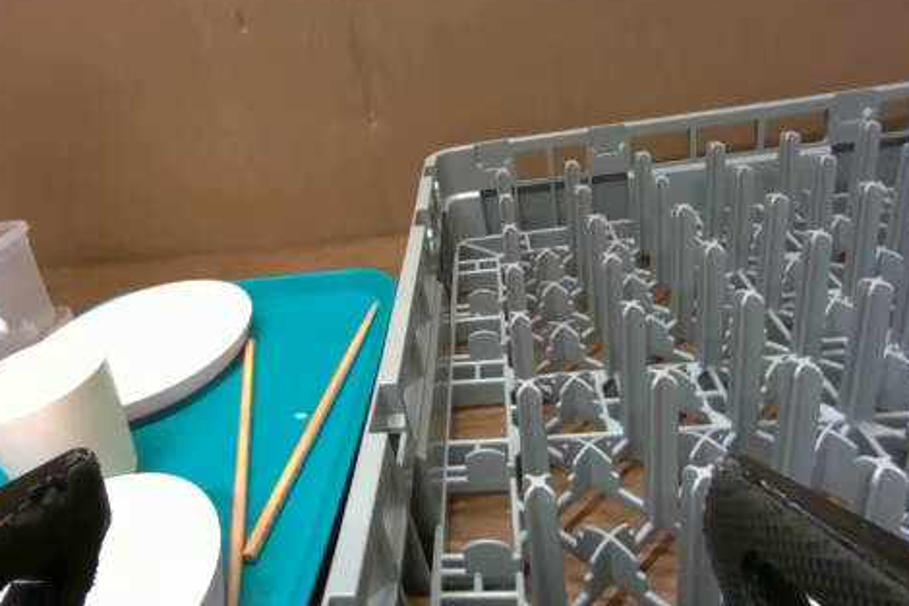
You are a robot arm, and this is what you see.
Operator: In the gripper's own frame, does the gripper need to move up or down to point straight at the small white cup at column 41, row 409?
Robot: down
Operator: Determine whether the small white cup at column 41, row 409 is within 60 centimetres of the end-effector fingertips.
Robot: yes
